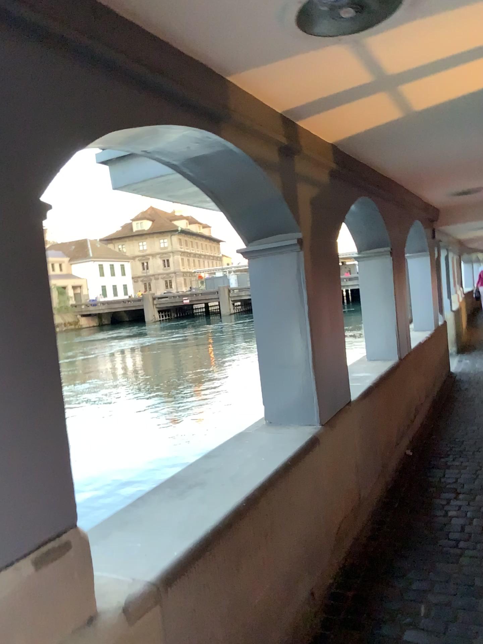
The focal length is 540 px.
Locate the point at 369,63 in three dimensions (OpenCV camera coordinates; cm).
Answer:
(48, -93, 198)

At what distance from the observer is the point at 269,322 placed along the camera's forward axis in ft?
8.98

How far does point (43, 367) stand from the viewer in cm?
118

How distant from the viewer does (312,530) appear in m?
2.37

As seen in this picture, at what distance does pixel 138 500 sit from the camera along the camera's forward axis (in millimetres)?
1850

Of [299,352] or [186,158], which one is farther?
[299,352]

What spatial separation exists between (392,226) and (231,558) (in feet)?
10.6

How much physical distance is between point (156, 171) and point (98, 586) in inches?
98.0

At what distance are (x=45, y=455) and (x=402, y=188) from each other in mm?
3991

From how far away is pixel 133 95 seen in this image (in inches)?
60.2

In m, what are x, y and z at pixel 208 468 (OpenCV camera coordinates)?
(-0.13, 0.61, 2.14)

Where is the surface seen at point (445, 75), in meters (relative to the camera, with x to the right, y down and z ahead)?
(0.84, -0.98, 2.19)

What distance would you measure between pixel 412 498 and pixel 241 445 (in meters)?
1.55

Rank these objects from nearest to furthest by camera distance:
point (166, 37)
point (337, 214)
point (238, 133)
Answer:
point (166, 37) < point (238, 133) < point (337, 214)

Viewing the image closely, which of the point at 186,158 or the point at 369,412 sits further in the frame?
the point at 369,412

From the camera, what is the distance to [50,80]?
1.26 m

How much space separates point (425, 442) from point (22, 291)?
401cm

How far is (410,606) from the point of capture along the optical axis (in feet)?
7.42

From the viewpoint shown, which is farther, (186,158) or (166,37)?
(186,158)

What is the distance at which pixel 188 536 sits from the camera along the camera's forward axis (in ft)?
5.17

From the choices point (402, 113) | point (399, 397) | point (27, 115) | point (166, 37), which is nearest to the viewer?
point (27, 115)

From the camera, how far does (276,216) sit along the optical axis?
263 centimetres

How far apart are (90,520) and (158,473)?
1.58ft
